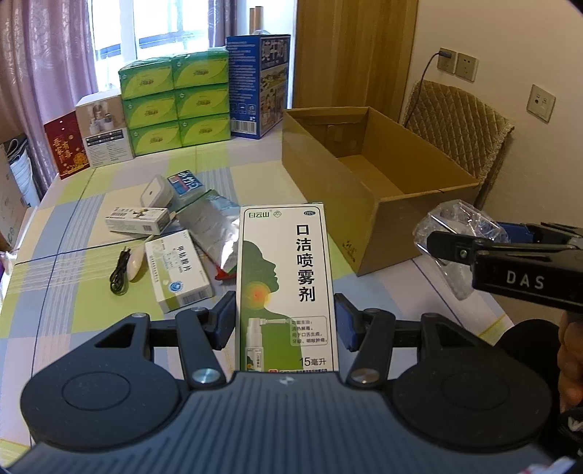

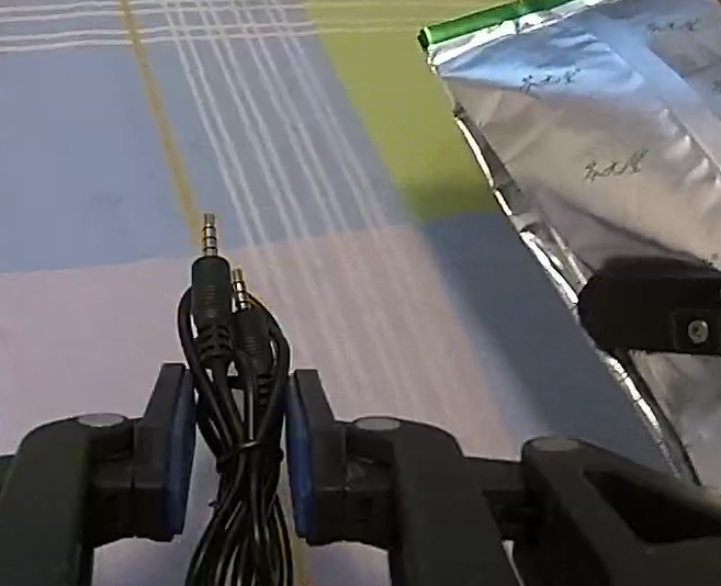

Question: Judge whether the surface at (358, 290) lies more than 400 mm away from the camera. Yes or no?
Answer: No

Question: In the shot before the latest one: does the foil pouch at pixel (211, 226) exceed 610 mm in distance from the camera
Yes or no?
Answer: No

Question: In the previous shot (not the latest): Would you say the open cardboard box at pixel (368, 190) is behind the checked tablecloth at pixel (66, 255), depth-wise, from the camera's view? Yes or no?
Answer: No

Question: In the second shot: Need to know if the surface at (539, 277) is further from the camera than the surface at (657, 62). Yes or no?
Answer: Yes

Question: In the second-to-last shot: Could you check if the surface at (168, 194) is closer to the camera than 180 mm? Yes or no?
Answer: No

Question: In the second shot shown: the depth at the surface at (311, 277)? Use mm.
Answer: About 257 mm

